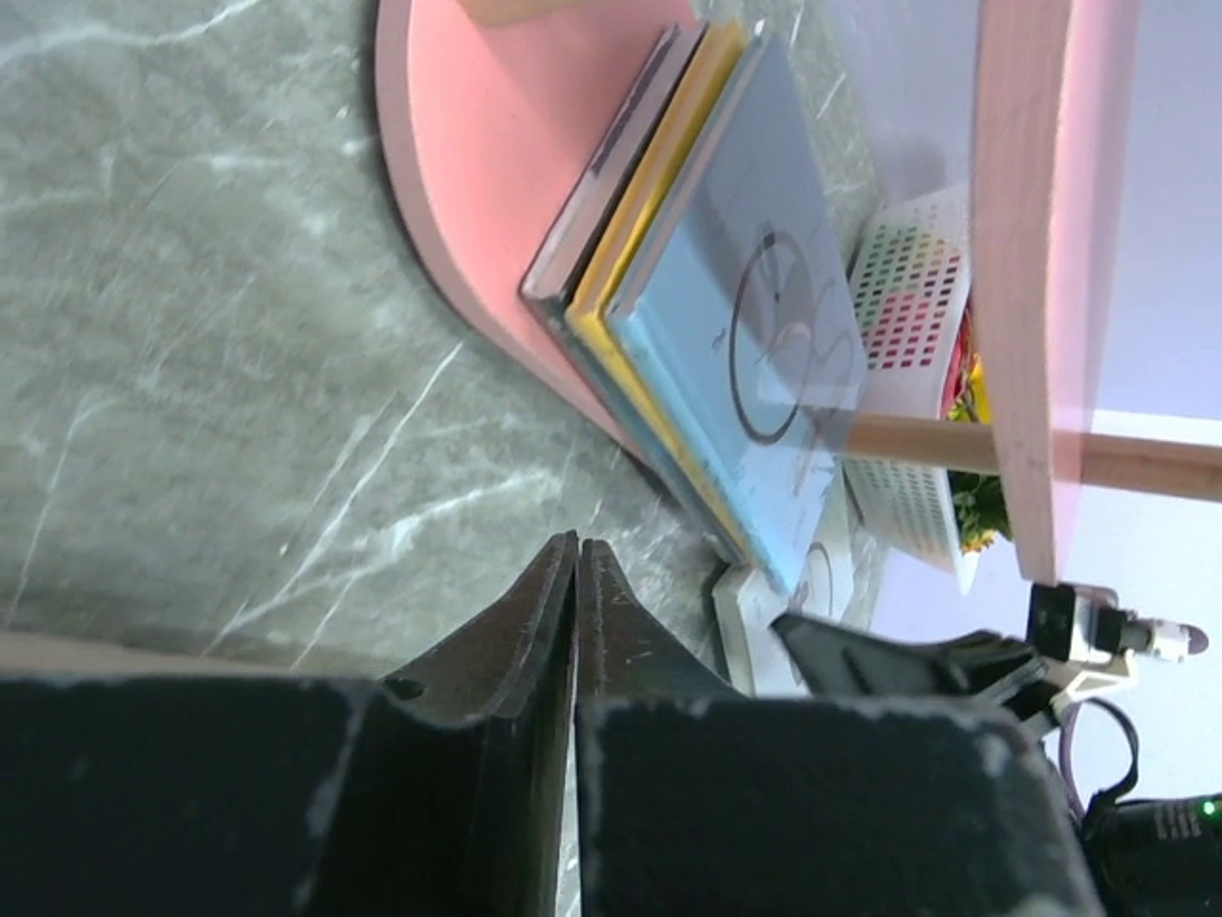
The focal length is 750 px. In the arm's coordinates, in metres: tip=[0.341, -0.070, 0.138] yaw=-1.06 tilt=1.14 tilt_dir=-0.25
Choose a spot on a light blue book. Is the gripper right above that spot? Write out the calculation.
Light blue book: at (732, 319)
Spot straight below the gripper: (235, 481)
Error right in the image ~ 0.151 m
Error up in the image ~ 0.050 m
Image right, in the arm's axes = (cos(yaw), sin(yaw)) = (cos(-1.06), sin(-1.06)) = (0.489, -0.872)
Image up, in the arm's axes = (-sin(yaw), cos(yaw)) = (0.872, 0.489)
Move = error right * image right + error up * image up = 0.151 * (0.489, -0.872) + 0.050 * (0.872, 0.489) = (0.117, -0.107) m
Target = tip + move = (0.341, -0.070) + (0.117, -0.107) = (0.458, -0.177) m
Length of the move = sqrt(0.117**2 + (-0.107)**2) = 0.159 m
Lined up (within 0.02 m)? 0.159 >= 0.02, so no
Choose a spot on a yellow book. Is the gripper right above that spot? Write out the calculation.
Yellow book: at (722, 46)
Spot straight below the gripper: (235, 481)
Error right in the image ~ 0.163 m
Error up in the image ~ 0.154 m
Image right, in the arm's axes = (cos(yaw), sin(yaw)) = (cos(-1.06), sin(-1.06)) = (0.489, -0.872)
Image up, in the arm's axes = (-sin(yaw), cos(yaw)) = (0.872, 0.489)
Move = error right * image right + error up * image up = 0.163 * (0.489, -0.872) + 0.154 * (0.872, 0.489) = (0.214, -0.067) m
Target = tip + move = (0.341, -0.070) + (0.214, -0.067) = (0.555, -0.137) m
Length of the move = sqrt(0.214**2 + (-0.067)**2) = 0.224 m
Lined up (within 0.02 m)? 0.224 >= 0.02, so no
